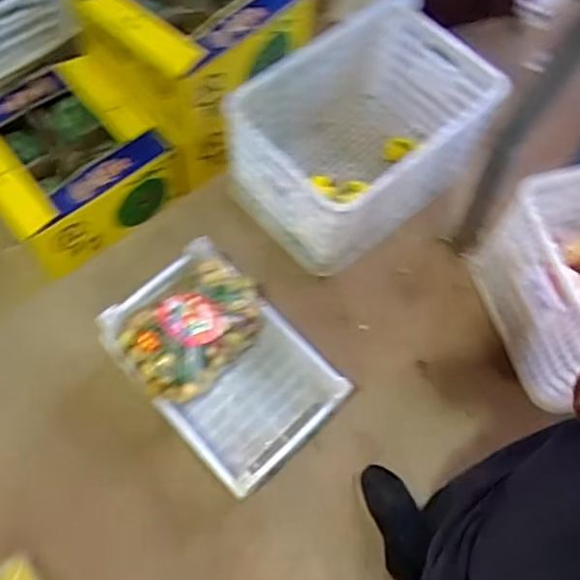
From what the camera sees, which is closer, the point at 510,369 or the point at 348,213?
the point at 348,213

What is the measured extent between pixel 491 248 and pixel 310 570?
2.677 ft

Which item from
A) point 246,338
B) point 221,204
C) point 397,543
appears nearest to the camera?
point 397,543

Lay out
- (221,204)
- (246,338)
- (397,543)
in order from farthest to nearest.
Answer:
(221,204) → (246,338) → (397,543)

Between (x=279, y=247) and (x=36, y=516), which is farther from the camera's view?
(x=279, y=247)

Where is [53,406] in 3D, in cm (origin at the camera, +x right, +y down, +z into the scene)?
(-56.3, 27.6, 144.6)

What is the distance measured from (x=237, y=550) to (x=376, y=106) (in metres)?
1.260

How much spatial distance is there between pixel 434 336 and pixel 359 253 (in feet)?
0.919

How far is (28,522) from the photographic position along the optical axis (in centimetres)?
128.1

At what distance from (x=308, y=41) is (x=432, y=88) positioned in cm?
34.4

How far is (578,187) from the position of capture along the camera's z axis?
4.299ft

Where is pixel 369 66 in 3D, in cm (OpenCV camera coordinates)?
(22.0, -62.4, 167.0)

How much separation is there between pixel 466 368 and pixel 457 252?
0.995ft

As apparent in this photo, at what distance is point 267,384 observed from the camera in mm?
1431

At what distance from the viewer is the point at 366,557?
1341 millimetres

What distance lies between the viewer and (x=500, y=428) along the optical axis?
4.726 feet

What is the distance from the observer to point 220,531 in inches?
52.34

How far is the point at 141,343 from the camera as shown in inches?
50.44

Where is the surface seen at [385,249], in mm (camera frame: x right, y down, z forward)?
(251, -109, 1610)

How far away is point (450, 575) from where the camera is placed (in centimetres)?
50.4

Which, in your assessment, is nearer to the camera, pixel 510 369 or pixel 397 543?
pixel 397 543

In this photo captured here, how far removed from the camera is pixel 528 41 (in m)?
2.054

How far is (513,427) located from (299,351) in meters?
0.520
